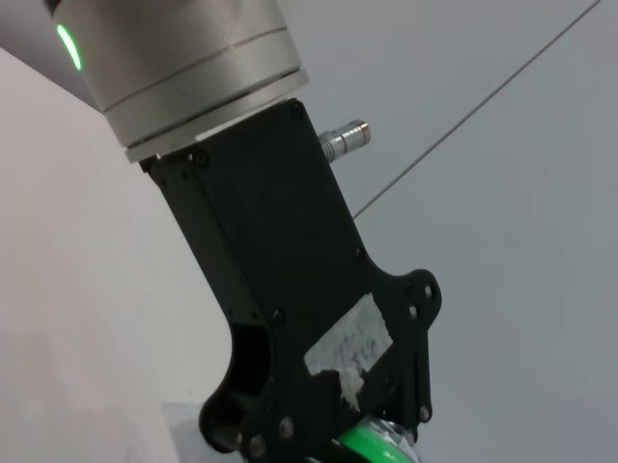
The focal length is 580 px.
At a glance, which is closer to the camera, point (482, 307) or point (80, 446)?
point (80, 446)

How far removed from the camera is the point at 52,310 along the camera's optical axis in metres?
0.364

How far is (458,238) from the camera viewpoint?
47.6 cm

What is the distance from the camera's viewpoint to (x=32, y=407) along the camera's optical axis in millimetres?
309

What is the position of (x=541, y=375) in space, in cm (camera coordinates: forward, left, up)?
(39.9, -15.3, -9.7)

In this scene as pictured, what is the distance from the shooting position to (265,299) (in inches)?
5.43

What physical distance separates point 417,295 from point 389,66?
0.459 metres

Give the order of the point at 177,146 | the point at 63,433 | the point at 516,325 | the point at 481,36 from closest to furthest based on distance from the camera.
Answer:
the point at 177,146, the point at 63,433, the point at 516,325, the point at 481,36

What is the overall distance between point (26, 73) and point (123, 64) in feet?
1.552

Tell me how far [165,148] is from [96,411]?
254 mm

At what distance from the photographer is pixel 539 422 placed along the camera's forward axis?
1.270 feet

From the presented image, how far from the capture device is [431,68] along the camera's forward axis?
0.553 metres

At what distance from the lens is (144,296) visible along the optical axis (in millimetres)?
429

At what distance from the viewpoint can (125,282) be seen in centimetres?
42.6

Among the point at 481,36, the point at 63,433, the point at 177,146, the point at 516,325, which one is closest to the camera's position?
the point at 177,146

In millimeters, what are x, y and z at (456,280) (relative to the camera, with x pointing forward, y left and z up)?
(464, -112, -38)

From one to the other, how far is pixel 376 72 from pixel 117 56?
0.499m

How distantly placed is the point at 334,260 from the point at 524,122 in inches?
14.84

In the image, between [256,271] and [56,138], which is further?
[56,138]

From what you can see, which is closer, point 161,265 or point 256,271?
point 256,271

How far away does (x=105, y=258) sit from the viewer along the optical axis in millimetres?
429

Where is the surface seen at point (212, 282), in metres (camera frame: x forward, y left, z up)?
(0.148, 0.026, -0.013)

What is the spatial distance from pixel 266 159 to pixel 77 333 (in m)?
0.275
